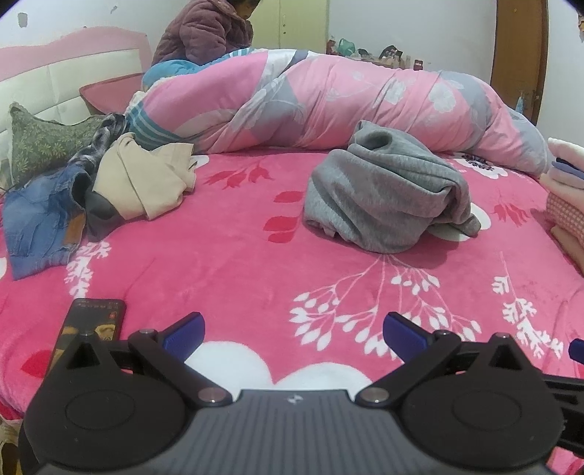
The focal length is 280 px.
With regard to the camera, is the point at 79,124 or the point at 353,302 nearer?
the point at 353,302

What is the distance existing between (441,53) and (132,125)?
2.529 m

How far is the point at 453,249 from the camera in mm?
367

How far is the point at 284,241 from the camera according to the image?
374mm

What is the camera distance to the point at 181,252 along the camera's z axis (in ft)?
1.147

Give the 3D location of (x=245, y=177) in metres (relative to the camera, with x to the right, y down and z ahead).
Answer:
(-0.094, -0.121, 0.547)

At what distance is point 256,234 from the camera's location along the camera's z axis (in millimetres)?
390

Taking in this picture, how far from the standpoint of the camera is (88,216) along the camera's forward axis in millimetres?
359

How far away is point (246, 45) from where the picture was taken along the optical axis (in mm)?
874

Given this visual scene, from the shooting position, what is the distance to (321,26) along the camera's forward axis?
5.309 feet

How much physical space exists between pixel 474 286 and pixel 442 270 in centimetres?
5.2

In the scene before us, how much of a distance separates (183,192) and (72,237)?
0.750ft

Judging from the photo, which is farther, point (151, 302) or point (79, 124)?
point (79, 124)

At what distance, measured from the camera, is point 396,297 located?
290 mm

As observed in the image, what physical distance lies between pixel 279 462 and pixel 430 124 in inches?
30.78

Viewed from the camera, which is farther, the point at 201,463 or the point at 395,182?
the point at 395,182

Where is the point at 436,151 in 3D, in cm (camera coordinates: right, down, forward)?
(42.7, -26.1, 71.6)

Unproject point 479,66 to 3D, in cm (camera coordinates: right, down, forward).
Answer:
(174.0, -163.0, 176.2)

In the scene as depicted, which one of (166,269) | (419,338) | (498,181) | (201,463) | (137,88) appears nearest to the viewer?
(201,463)

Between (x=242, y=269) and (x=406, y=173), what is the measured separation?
0.742 feet

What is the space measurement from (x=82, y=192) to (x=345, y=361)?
0.485m

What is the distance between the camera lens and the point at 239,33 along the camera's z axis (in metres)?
0.804

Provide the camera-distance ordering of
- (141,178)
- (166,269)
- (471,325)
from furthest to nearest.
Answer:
(141,178) > (166,269) > (471,325)
